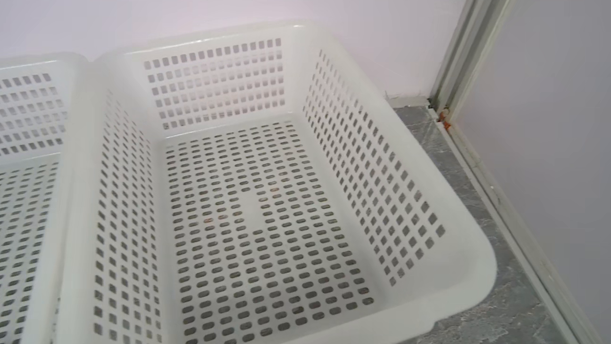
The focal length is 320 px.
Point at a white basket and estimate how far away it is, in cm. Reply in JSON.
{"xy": [275, 241], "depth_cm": 32.0}
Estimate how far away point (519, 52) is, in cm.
36.1
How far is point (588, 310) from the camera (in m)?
0.308
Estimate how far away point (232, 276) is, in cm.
30.2
